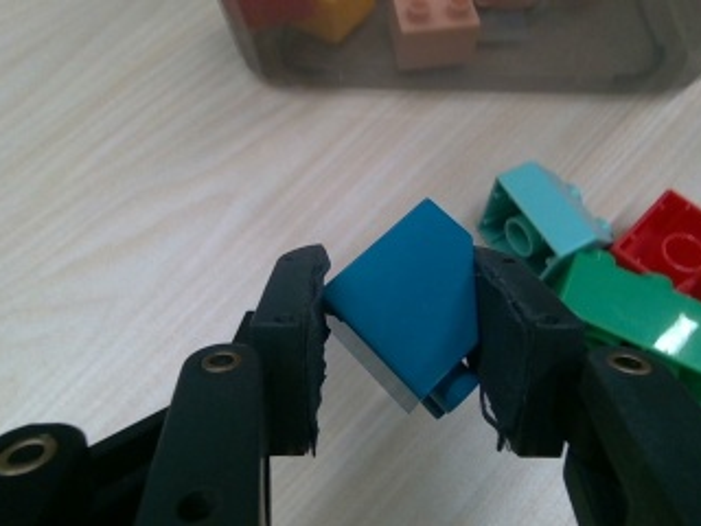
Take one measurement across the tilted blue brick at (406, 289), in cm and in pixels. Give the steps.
Actual span ~ 3.3 cm
Endpoints: (368, 248), (466, 354)
Span in pixels = sqrt((466 - 368)**2 + (354 - 248)**2) = 144 px
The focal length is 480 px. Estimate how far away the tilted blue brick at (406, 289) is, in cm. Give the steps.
Depth = focal length * actual span / span in pixels = 480 * 3.3 / 144 = 11.0 cm
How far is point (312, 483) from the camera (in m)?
0.138
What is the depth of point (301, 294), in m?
0.087
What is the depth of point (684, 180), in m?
0.179
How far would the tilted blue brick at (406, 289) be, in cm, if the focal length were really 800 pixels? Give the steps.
Depth = focal length * actual span / span in pixels = 800 * 3.3 / 144 = 18.3 cm
